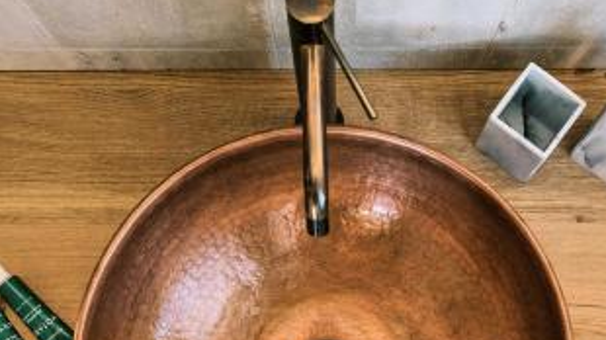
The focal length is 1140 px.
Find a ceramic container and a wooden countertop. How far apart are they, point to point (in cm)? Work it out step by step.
Ceramic container: pixel (528, 122), depth ≈ 101.2 cm
Wooden countertop: pixel (157, 124), depth ≈ 104.5 cm
Difference in the image plane ≈ 33.5 cm
Depth difference = 104.5 − 101.2 = 3.3 cm
Straight-line distance = √(difference in the image plane² + depth difference²) = √(33.5² + 3.3²) = 33.7 cm
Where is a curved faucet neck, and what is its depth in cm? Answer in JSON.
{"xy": [317, 86], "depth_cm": 79.7}
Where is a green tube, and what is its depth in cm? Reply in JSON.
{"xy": [36, 315], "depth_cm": 101.2}
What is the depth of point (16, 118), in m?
1.045
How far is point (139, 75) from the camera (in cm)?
105.3
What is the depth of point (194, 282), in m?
0.946
